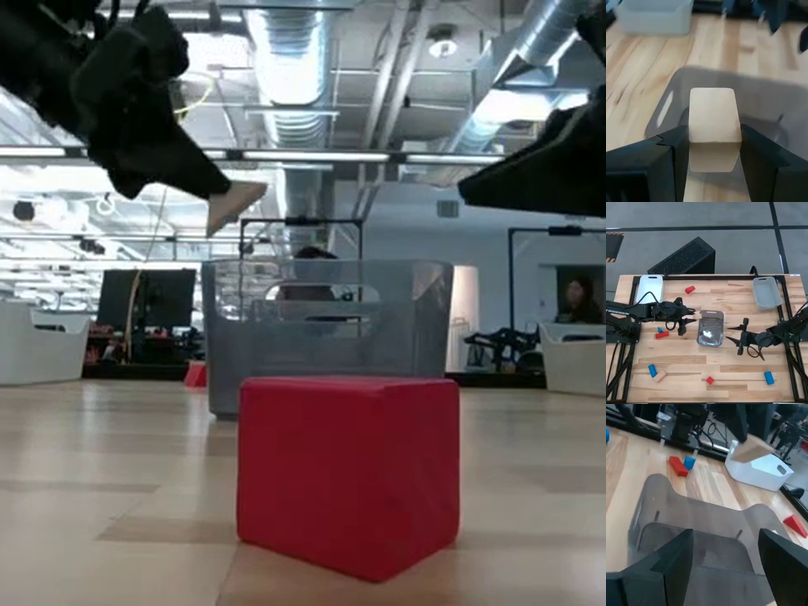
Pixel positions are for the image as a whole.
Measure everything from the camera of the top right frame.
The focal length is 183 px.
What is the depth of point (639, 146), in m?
0.067
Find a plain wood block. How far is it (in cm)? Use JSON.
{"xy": [711, 128], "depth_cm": 10.2}
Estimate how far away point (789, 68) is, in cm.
39.3
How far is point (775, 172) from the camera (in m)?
0.062
